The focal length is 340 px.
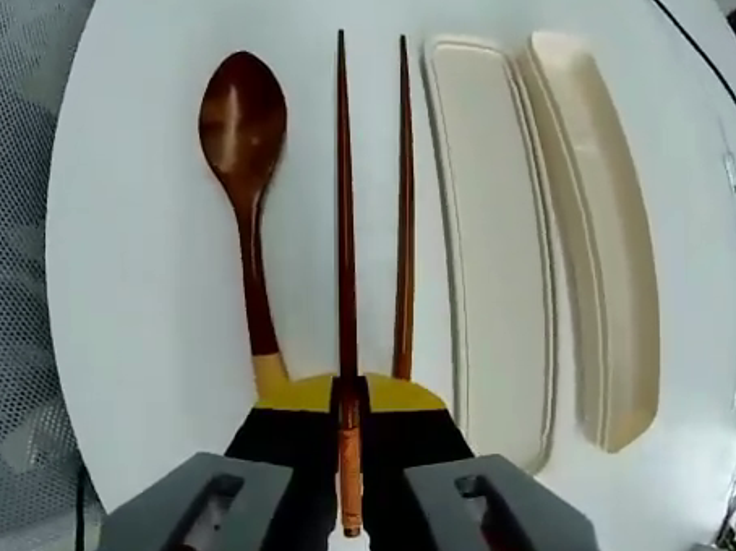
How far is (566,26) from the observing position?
16.9cm

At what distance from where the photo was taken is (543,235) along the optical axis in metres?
0.156

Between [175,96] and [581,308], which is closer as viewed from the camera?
[175,96]

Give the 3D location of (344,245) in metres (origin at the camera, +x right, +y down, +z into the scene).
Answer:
(-0.010, -0.013, 0.144)

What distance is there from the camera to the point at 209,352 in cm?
13.5

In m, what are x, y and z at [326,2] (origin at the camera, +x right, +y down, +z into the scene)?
(-0.021, -0.151, 0.146)

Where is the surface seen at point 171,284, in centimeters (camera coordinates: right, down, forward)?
(-8.6, 0.7, 13.3)

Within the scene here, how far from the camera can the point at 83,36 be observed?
0.403ft

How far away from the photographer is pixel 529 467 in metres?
0.155

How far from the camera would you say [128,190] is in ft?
0.427

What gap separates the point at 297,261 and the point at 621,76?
268 millimetres

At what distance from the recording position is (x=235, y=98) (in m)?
0.122

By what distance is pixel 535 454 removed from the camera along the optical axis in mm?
155

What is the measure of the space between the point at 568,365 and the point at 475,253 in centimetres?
8.4

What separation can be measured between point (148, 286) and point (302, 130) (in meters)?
0.101

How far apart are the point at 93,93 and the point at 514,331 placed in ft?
0.851

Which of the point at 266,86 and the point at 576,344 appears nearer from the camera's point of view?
the point at 266,86

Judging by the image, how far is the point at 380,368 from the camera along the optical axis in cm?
14.5

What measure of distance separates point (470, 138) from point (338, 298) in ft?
0.324

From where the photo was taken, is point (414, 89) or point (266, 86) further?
point (414, 89)

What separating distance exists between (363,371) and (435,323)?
0.037m
